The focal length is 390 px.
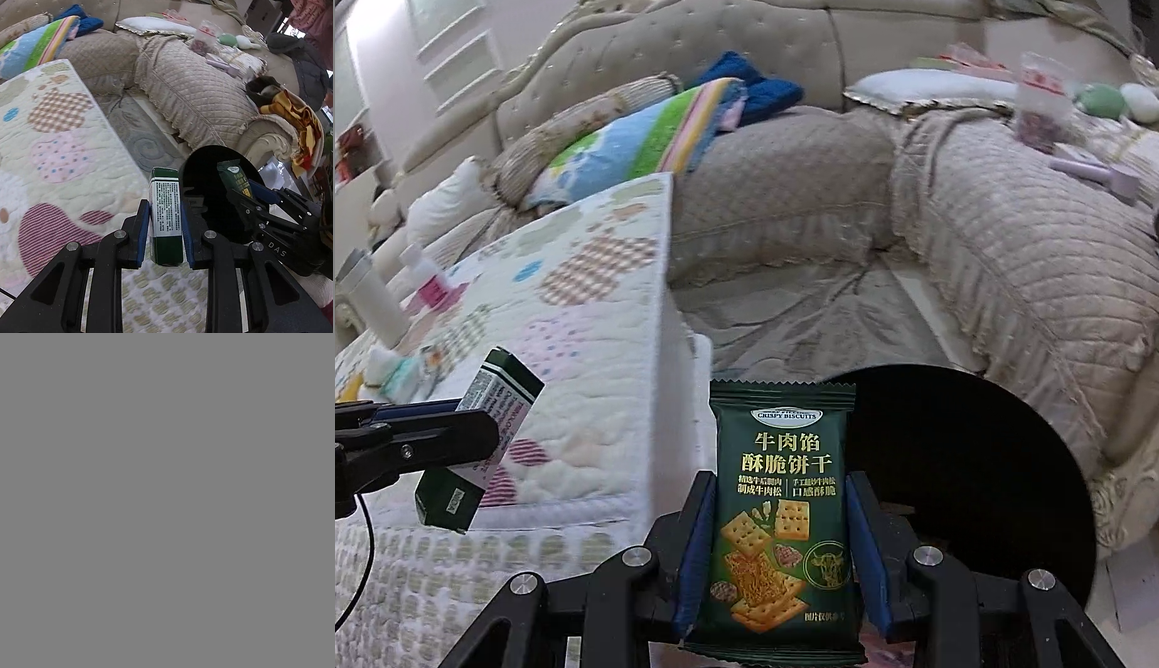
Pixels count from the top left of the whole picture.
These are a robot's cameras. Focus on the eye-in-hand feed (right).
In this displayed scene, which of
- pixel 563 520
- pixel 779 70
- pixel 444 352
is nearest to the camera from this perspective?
pixel 563 520

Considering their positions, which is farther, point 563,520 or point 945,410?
point 945,410

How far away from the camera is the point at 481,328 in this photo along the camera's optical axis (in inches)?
13.68

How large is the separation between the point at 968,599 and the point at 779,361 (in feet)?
2.786

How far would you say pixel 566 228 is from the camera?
1.582 feet

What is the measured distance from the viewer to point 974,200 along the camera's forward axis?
0.660 metres

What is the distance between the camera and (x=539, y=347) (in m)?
0.287

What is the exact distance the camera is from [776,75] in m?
1.269

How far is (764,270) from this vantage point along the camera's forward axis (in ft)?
3.858

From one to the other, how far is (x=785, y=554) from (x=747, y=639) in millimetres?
28

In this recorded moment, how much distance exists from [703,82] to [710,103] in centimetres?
31.9

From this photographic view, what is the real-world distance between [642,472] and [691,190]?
0.930 m

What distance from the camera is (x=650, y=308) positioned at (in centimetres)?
29.3

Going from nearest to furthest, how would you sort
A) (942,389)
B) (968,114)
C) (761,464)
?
(761,464) < (942,389) < (968,114)

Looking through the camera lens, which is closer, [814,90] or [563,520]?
[563,520]

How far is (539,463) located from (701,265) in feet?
3.205

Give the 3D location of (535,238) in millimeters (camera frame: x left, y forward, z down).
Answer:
(306, 493, -147)

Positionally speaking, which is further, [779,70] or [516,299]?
[779,70]

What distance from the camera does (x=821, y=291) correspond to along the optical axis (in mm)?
1056

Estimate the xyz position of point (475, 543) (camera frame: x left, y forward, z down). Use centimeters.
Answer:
(16.8, 16.5, 11.7)

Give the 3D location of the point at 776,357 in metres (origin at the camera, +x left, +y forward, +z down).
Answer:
(-0.071, 0.909, 0.056)

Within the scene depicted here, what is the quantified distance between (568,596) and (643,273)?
0.292 metres

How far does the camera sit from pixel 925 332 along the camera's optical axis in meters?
0.877
